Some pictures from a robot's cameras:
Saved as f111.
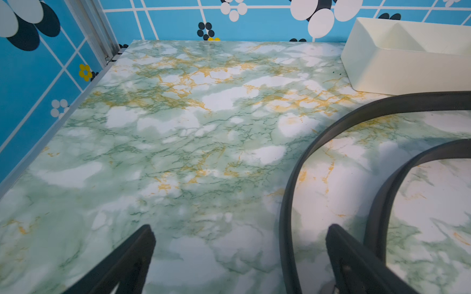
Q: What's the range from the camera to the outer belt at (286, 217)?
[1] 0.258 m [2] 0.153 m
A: 2
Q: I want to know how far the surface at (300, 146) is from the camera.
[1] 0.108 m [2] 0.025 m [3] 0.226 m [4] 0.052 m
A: 3
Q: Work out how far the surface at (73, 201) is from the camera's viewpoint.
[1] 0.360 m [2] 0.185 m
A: 2
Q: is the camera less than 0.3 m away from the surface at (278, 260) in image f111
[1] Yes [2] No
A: 1
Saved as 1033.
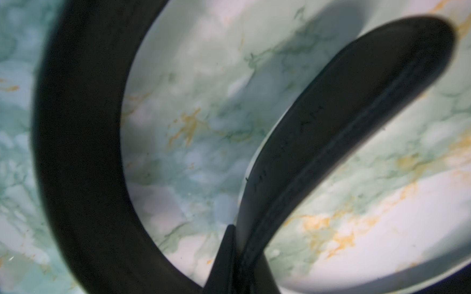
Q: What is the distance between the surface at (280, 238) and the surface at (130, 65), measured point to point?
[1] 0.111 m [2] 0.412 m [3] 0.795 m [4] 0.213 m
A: 1
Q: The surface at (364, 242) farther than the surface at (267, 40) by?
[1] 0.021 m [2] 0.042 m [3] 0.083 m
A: 2
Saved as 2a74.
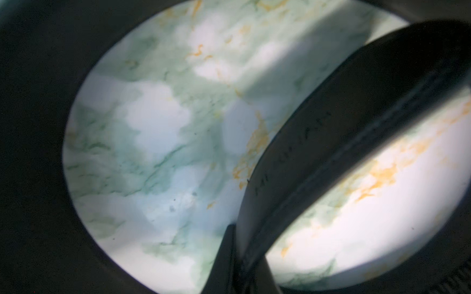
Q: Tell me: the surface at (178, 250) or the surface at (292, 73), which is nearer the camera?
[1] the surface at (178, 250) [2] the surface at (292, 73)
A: 2
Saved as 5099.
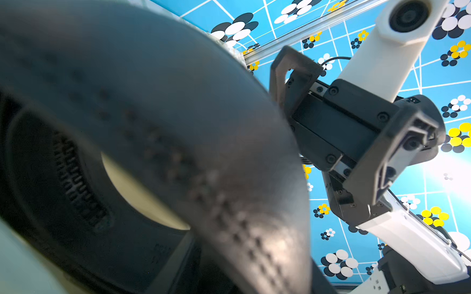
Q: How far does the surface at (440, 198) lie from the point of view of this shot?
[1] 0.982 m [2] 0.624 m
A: 2
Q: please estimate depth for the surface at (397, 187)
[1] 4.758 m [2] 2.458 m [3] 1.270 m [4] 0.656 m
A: 4
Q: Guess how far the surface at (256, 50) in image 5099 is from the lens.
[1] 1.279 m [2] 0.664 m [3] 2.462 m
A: 2
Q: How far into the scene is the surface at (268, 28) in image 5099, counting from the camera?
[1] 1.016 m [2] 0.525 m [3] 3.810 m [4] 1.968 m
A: 2
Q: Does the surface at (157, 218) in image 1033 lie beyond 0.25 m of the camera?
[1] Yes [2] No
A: 2
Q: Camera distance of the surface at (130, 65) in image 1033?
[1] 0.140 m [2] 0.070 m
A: 2
